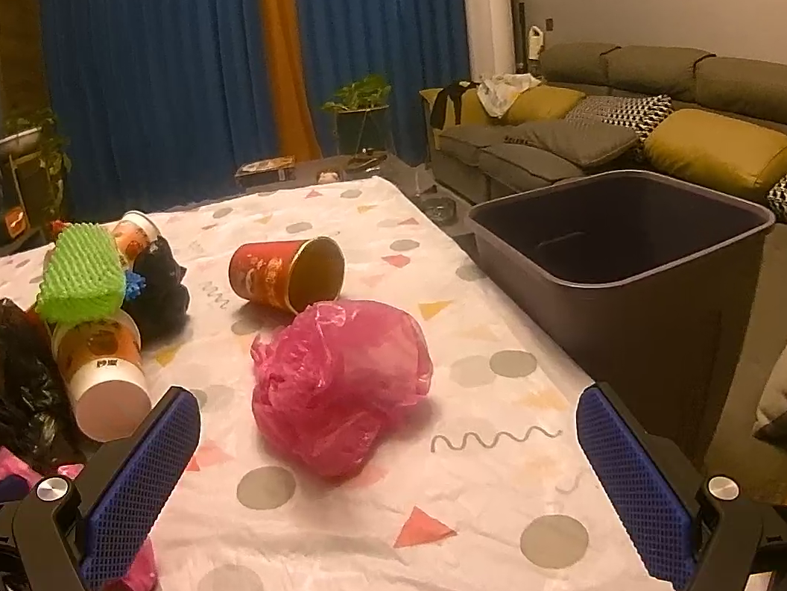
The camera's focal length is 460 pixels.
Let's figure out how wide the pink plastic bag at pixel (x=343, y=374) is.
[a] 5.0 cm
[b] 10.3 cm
b
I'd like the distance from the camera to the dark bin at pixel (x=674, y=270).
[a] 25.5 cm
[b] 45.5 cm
a
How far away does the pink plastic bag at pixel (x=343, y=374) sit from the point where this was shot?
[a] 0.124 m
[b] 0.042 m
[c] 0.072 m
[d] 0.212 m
d
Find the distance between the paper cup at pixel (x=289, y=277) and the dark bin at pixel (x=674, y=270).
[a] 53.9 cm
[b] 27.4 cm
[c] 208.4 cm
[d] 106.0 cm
b
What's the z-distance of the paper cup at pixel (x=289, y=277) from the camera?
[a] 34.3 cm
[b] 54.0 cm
a
